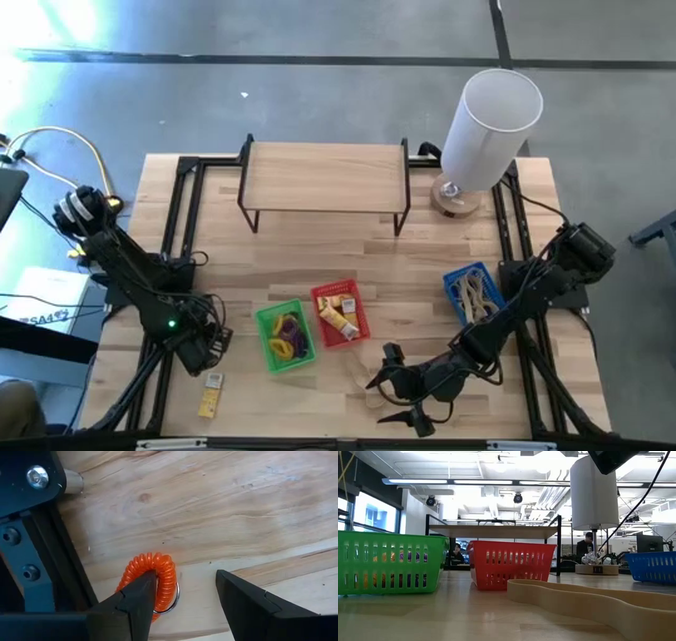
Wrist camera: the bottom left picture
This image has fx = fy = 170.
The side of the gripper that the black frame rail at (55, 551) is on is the left.
